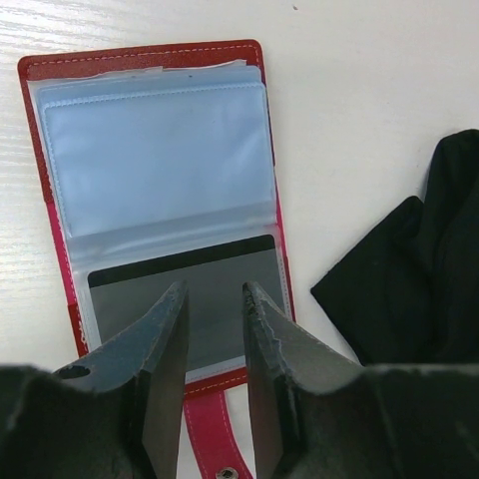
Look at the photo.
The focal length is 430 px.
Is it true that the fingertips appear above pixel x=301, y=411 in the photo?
Yes.

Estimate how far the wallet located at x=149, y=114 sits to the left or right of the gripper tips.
Just about 2.7 cm left.

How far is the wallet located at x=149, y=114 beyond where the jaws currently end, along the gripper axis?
7.2 cm or so.

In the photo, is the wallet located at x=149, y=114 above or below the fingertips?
The wallet located at x=149, y=114 appears above the fingertips in the photo.

